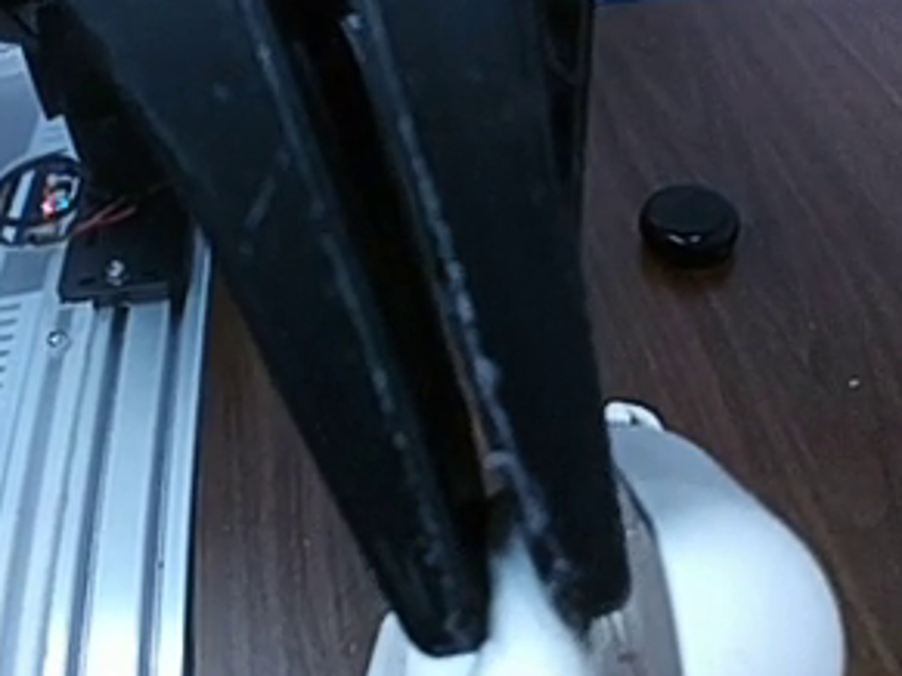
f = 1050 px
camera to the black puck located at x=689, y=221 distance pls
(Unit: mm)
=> 506mm
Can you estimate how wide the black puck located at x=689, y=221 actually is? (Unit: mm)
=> 49mm
